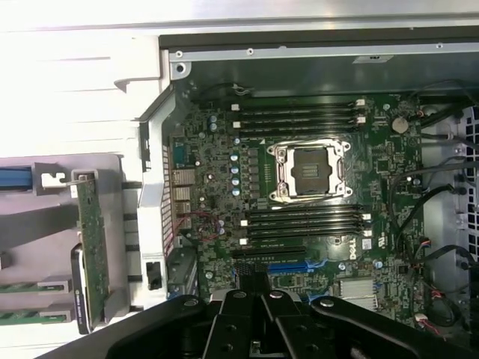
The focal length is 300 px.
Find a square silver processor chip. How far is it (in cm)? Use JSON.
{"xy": [310, 166], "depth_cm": 35.8}
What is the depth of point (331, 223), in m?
0.361
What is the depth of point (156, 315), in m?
0.091
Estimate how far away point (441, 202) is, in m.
0.378
